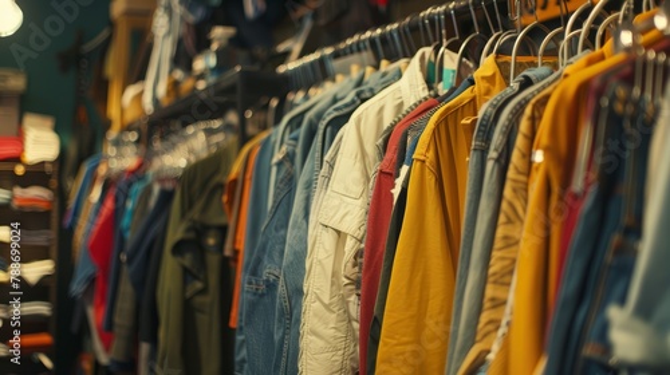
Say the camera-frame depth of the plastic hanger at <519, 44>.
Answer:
Estimated at 1.94 metres.
